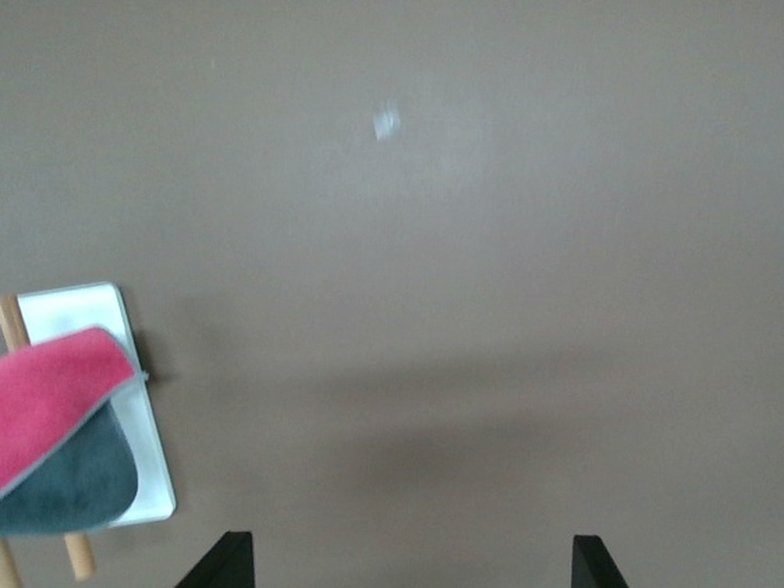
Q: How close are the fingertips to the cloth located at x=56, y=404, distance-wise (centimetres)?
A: 40.3
